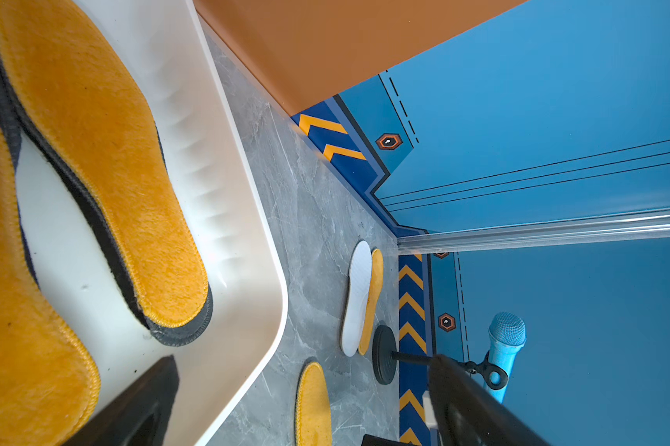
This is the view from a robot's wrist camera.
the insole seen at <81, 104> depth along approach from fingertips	12.7 cm
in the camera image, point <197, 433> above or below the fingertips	Below
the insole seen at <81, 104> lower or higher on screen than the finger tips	Higher
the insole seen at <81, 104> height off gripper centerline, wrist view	Up by 7.5 cm
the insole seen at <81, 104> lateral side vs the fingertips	Left
